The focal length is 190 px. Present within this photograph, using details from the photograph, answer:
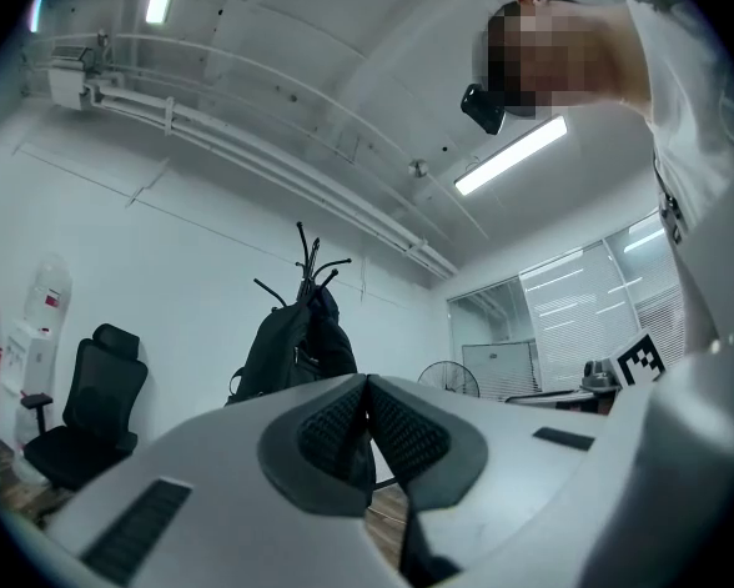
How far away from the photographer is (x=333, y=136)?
6.074ft

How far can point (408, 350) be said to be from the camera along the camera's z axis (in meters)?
2.298

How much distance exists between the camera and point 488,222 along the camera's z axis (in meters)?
2.460

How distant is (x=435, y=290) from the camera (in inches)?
114.79

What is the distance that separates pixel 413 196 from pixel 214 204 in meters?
2.432

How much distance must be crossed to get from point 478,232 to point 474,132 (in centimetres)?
141.3

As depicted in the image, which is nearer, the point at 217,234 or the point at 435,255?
the point at 217,234

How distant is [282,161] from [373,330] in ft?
6.148

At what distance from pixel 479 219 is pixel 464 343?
1.930 meters

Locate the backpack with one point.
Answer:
(287,348)

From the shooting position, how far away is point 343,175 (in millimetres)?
2255

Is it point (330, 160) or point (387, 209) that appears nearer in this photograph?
point (330, 160)

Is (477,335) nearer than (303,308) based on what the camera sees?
No

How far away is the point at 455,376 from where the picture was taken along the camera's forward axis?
2101 millimetres

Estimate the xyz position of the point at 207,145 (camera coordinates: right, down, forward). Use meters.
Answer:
(-1.379, -1.279, 1.041)

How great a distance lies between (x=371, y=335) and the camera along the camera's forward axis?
2029 millimetres

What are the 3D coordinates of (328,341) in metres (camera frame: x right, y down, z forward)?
(-0.104, 0.132, 0.507)

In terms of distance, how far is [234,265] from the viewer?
4.404 feet
